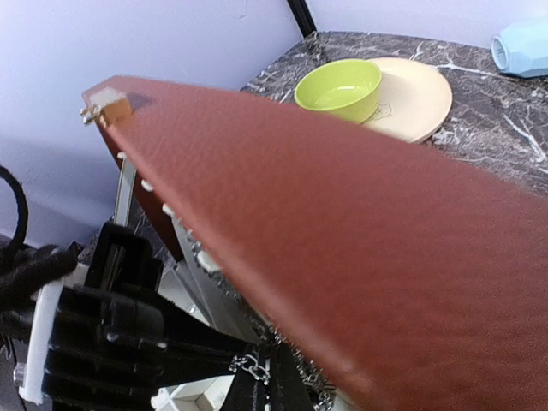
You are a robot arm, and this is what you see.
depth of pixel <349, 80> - 36.5 cm
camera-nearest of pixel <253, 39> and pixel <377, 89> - pixel <377, 89>
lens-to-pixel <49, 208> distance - 44.2 cm
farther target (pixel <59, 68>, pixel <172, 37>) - pixel <172, 37>
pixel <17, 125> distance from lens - 35.4 cm
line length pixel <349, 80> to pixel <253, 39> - 32.2 cm
